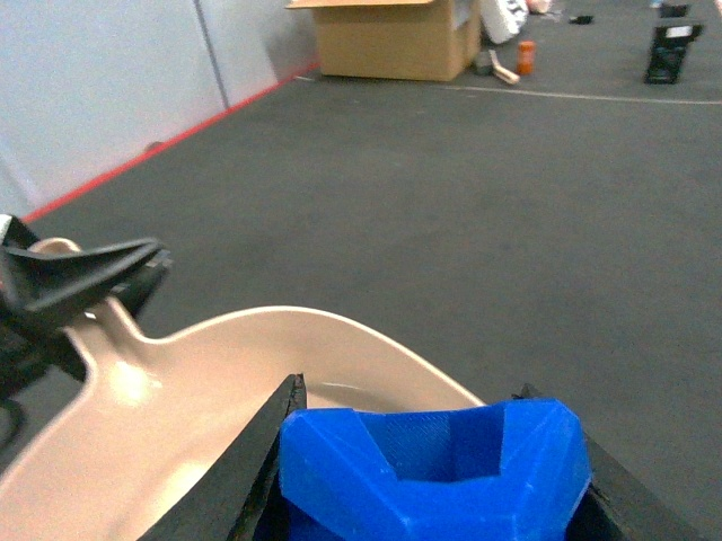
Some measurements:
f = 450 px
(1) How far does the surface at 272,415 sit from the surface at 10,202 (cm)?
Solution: About 113.1 centimetres
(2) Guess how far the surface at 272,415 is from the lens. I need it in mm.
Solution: About 80 millimetres
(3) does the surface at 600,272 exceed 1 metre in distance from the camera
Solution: Nope
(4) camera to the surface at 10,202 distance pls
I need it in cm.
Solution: About 92.8 centimetres
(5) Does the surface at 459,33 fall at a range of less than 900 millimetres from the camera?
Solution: Nope
